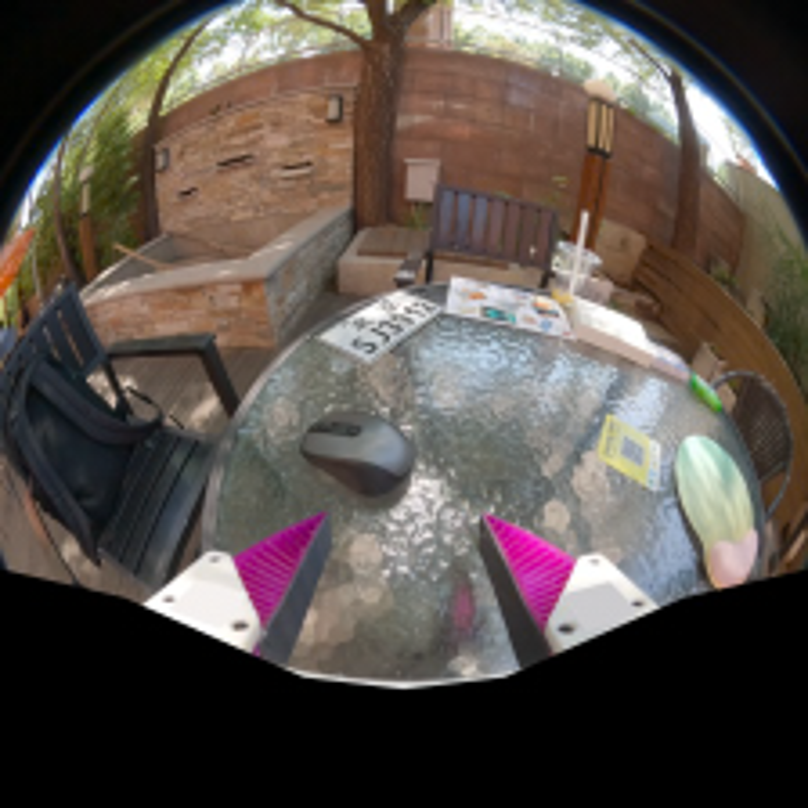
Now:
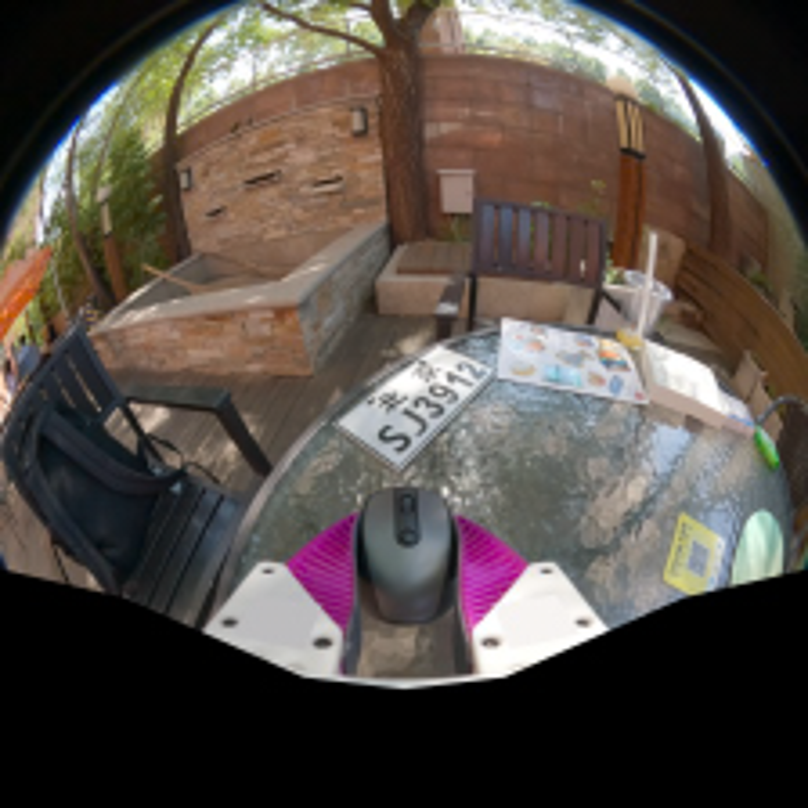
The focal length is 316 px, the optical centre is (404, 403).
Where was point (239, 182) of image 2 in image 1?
[213, 163]
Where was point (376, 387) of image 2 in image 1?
[349, 315]
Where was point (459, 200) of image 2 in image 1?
[423, 188]
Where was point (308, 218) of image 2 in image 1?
[275, 200]
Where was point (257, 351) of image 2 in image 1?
[223, 324]
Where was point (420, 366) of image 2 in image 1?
[383, 302]
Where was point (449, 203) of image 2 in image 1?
[412, 191]
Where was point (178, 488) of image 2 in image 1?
[152, 442]
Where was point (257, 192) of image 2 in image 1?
[229, 174]
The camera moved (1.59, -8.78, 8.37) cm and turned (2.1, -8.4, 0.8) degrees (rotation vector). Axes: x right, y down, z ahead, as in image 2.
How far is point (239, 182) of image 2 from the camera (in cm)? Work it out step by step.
Same point in image 1: (213, 163)
Lens distortion: too large to triangulate
Estimated depth: about 240.0 cm
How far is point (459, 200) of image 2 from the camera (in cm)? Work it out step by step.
Same point in image 1: (423, 188)
Lens distortion: too large to triangulate
Estimated depth: about 247.8 cm
